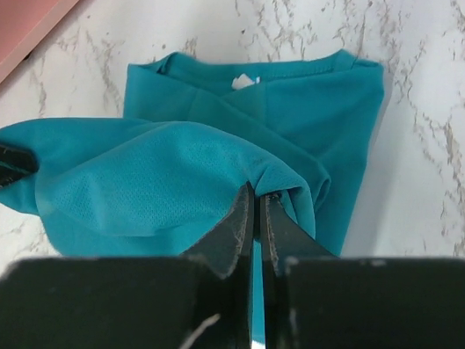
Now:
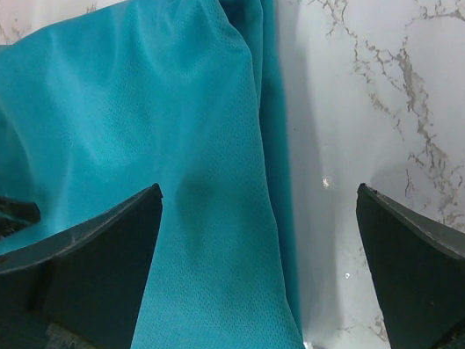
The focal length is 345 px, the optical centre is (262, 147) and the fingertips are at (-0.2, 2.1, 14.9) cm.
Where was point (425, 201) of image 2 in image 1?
[454, 223]
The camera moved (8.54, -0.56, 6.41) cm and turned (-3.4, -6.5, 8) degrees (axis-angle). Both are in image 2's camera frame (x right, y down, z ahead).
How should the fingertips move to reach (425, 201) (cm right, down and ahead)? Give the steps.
Match in image 1: (454, 223)
Lens distortion: small
Corrected for the turn = (454, 223) rotated by (3.4, 6.5, -8) degrees = (515, 175)
Shift in x = 515 − 425 = 90 px
Pixels from centre = 515 − 262 = 253 px
Depth = (focal length × move right − pixels from centre × move ahead) ÷ shift = (345 × 8.54 − 253 × 6.41) ÷ 90 = (2946.3 − 1621.73) ÷ 90 = 1324.57 ÷ 90 = 14.7 cm
Right of the camera = (x − centre x) × depth ÷ focal length = (425 − 262) × 14.7 ÷ 345 = 6.9 cm
Down from the camera = (y − centre y) × depth ÷ focal length = (201 − 147) × 14.7 ÷ 345 = 2.3 cm
Offset = (right, down, depth) − fingertips = (6.9, 2.3, 14.7) − (-0.2, 2.1, 14.9) = (7.1, 0.2, -0.2) cm
If I closed now, would that point be between the fingertips? no
